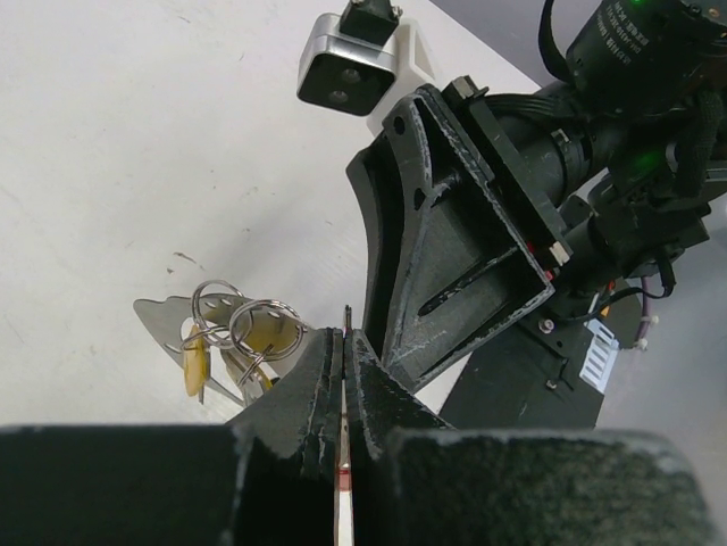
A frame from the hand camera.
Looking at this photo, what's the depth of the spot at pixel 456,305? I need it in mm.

The camera is 200 mm from the spot at pixel 456,305.

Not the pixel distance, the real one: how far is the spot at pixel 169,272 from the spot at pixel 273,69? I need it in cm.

I'd say 24.8 cm.

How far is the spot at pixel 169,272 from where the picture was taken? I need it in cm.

That's 37.1 cm.

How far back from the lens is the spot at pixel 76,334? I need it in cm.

Estimated at 33.0 cm.

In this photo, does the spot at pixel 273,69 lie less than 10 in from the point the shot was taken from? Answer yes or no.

No.

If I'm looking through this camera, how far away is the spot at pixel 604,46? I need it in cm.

21.2 cm or so.

